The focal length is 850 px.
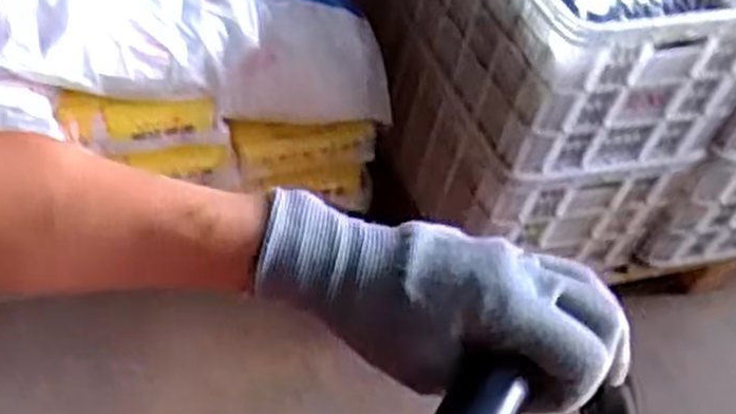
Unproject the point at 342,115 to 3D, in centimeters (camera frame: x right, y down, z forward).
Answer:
(-5.1, -17.1, 160.7)

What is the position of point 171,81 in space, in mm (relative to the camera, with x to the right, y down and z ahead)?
(-314, -199, 1319)

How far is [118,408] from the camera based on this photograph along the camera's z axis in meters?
1.443

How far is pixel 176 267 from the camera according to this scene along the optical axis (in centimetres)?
36.4

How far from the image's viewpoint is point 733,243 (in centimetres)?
173.1

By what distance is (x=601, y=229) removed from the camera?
1.584 m

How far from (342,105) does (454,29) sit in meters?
0.241

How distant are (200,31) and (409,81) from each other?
47.0 cm

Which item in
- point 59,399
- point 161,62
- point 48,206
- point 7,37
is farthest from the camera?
point 59,399

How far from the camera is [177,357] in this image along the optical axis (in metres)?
1.505

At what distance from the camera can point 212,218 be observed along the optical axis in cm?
35.8

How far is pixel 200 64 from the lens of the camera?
1348 mm

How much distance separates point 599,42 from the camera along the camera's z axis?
1.195 m

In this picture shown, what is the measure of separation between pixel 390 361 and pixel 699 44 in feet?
3.377

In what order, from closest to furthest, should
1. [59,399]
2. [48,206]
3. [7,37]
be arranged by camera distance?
[48,206] → [7,37] → [59,399]

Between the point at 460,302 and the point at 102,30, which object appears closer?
the point at 460,302

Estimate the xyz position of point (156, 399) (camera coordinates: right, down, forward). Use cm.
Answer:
(-36.8, 33.7, 146.2)

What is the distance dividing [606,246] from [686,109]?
34.2 cm

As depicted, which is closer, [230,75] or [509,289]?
[509,289]

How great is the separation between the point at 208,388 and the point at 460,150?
1.965 feet

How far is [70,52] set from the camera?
1.241 meters

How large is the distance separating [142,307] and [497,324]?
4.182ft

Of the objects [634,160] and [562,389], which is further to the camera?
[634,160]
